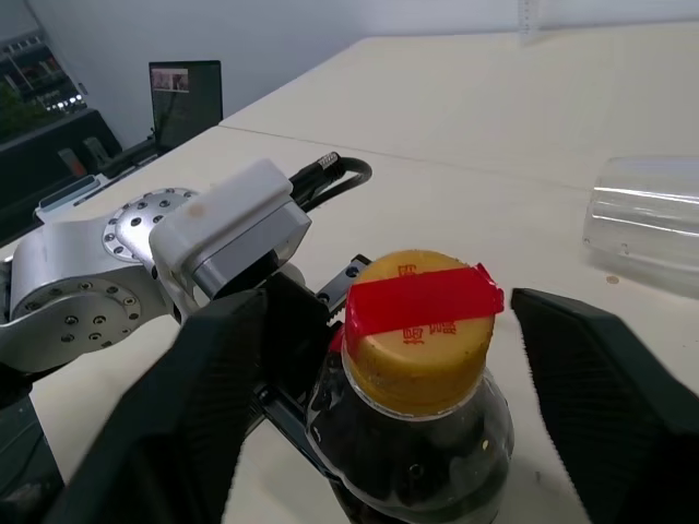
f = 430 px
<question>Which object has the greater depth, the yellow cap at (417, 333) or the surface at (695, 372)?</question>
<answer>The surface at (695, 372)</answer>
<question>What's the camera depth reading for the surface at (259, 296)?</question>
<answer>About 3.8 inches</answer>
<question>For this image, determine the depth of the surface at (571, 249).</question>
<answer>About 12.0 inches</answer>
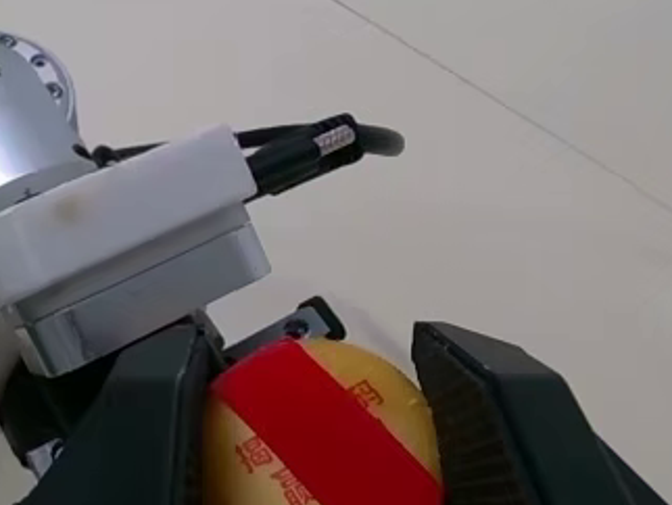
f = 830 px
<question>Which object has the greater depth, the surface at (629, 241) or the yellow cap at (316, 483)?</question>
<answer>The surface at (629, 241)</answer>
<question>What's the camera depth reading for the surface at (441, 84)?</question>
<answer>About 17.9 inches</answer>
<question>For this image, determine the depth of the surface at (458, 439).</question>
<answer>About 3.3 inches</answer>
